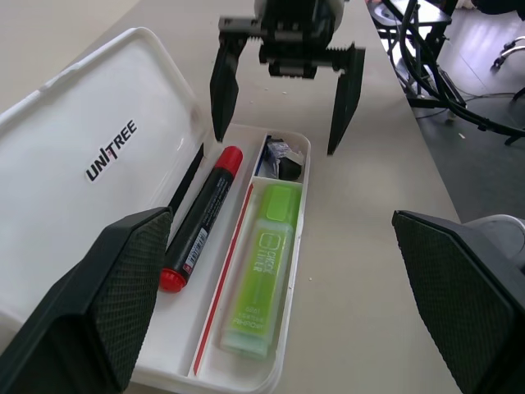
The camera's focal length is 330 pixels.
(1) distance camera the green highlighter @ column 248, row 326
(Unit: mm) A rough figure will do.
Solution: About 166mm
(2) Can the hand, opened 37mm, get around the green highlighter @ column 248, row 326? True or false?
Solution: True
(3) Guess how far the black lettering @ column 117, row 139 is from the lens. (Unit: mm) A rough figure will do.
Solution: About 187mm
(4) How much is the distance from the green highlighter @ column 248, row 326 to the black lettering @ column 117, row 139? (Unit: mm) A rough figure will do.
Solution: About 128mm
